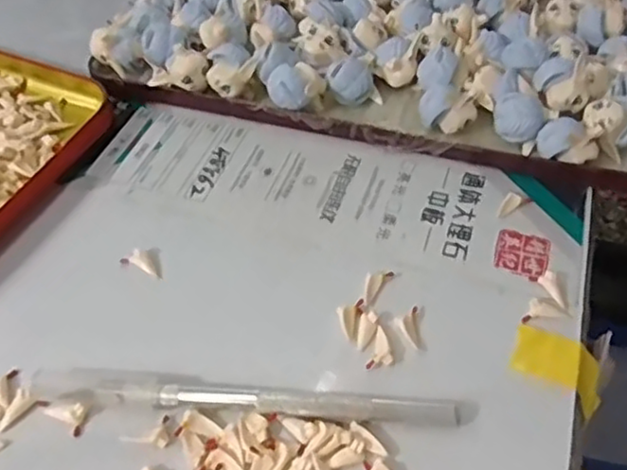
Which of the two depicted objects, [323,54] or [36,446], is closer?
[36,446]

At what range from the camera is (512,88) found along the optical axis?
31.5 cm

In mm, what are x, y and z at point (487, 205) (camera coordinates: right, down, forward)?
(80, -13, 303)

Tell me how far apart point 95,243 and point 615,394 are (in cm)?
91.6

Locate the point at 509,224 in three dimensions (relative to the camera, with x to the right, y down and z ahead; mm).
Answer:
(87, -4, 295)

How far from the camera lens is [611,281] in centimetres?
103.2

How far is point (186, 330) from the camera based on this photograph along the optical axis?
0.27 metres

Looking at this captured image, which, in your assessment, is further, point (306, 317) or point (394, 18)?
point (394, 18)

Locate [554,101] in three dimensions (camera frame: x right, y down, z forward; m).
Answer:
(0.115, -0.064, 0.310)

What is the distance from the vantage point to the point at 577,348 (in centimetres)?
25.5

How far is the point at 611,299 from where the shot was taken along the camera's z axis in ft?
3.42

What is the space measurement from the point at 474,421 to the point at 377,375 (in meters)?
0.04

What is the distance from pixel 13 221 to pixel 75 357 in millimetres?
81

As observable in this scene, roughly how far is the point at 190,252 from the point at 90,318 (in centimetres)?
4.7

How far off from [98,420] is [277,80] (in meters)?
0.17

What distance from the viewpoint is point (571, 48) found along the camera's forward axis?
0.33 meters

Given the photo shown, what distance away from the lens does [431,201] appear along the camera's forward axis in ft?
1.01

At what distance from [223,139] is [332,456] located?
172 mm

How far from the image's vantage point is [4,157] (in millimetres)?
327

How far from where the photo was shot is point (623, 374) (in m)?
1.01

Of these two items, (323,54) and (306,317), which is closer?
(306,317)

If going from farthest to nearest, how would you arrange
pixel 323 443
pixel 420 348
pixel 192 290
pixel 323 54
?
pixel 323 54, pixel 192 290, pixel 420 348, pixel 323 443

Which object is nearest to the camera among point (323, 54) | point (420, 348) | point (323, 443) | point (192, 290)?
point (323, 443)
